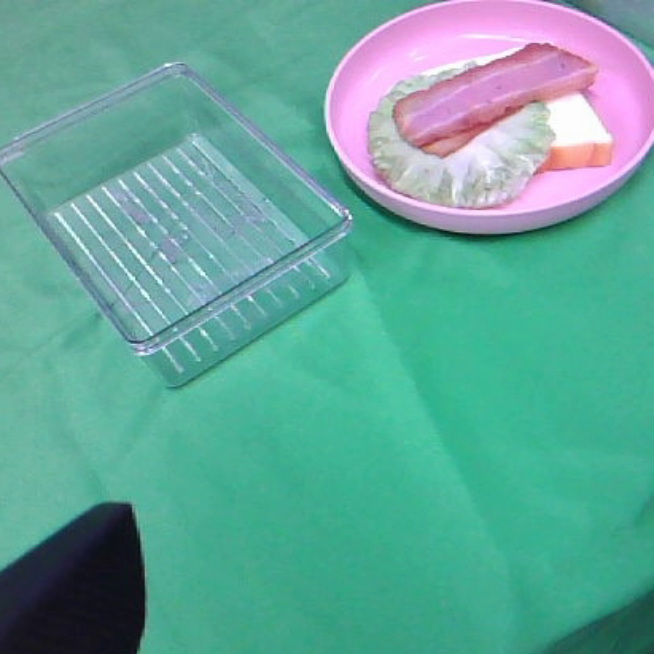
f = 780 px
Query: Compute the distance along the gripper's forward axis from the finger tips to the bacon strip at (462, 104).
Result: 404mm
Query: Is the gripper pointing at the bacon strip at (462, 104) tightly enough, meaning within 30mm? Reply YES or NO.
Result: NO
